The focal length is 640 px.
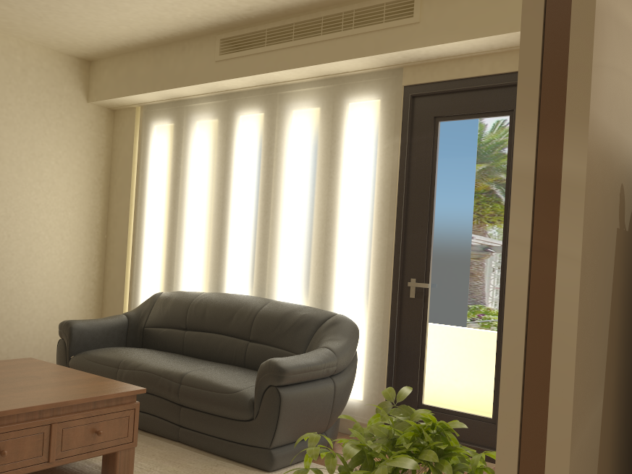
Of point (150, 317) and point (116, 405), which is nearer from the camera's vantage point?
point (116, 405)

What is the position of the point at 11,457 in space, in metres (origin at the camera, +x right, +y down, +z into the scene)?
(-1.39, 1.01, 2.91)

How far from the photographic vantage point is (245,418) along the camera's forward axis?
12.3ft

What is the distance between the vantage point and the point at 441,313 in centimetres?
424

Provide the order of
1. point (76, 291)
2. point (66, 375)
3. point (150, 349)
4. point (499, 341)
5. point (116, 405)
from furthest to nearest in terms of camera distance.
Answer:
point (76, 291), point (150, 349), point (499, 341), point (66, 375), point (116, 405)

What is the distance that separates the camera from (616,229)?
110 centimetres

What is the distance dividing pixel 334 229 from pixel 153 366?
1.59 meters

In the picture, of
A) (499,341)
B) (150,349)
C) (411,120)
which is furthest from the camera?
(150,349)

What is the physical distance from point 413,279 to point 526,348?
11.1 feet

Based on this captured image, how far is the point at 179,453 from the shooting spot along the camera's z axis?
3.90 m

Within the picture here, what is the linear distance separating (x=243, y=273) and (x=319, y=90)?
5.19ft

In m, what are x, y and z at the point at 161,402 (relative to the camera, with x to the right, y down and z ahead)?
(-1.01, 1.09, 4.20)

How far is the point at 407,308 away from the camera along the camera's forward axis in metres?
4.35

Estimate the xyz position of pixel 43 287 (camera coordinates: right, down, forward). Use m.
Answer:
(-2.51, 0.47, 5.91)

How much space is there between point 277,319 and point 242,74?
192cm

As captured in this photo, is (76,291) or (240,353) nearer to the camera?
(240,353)

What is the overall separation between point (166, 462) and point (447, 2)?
3.23 meters

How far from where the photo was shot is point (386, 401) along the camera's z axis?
147 cm

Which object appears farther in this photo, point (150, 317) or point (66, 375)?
point (150, 317)

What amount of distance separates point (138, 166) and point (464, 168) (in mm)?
3325

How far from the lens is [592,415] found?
1.01 m

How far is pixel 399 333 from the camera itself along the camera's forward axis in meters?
4.38

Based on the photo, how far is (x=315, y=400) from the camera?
3.85 m
